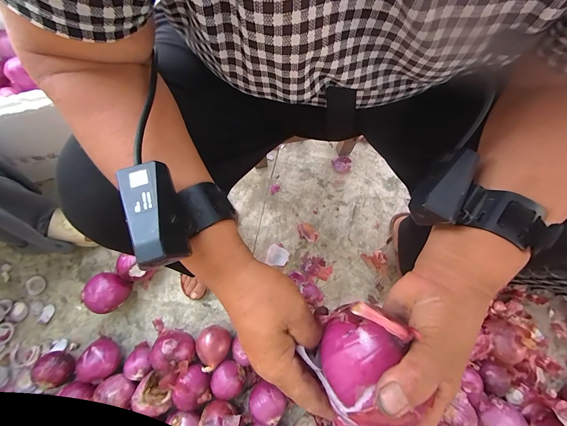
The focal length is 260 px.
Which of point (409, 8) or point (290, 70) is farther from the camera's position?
point (290, 70)

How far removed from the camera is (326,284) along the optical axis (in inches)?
26.88

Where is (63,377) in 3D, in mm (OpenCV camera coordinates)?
(-487, 362, 572)

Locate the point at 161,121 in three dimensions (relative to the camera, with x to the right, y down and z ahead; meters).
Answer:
(-0.101, -0.075, 0.214)

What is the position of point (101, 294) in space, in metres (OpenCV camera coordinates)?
(-0.411, 0.183, 0.583)

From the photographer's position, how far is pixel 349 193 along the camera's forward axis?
0.749m

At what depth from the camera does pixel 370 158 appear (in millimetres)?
773

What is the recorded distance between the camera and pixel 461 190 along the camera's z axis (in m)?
0.210

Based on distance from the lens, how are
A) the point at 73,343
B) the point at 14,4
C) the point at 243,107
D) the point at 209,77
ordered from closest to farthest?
the point at 14,4
the point at 209,77
the point at 243,107
the point at 73,343

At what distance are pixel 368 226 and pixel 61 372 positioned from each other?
80.5 centimetres

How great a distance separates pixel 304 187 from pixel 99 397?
2.207 feet

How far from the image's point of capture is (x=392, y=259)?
69.6 cm

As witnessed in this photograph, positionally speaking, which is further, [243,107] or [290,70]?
[243,107]

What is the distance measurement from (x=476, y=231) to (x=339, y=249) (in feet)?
1.672

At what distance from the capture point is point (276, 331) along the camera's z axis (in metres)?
0.186

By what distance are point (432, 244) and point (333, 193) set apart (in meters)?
0.521

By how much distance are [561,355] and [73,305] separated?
48.07 inches

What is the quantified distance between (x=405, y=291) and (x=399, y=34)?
0.207 meters

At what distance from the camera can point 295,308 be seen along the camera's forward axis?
0.194 m

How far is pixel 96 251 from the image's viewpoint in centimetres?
69.1

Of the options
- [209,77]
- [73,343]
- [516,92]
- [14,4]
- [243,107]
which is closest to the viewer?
[14,4]

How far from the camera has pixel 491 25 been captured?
18.1 centimetres

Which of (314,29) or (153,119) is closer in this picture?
(314,29)
